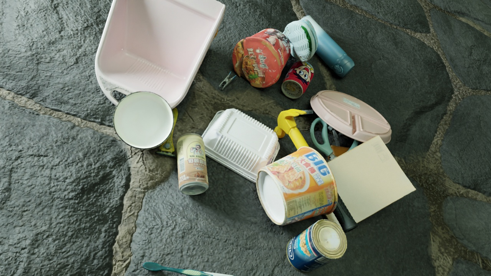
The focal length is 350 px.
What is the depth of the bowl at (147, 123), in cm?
71.8
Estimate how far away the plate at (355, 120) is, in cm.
92.2
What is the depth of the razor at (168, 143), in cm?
76.5
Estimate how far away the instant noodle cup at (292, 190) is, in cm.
72.1
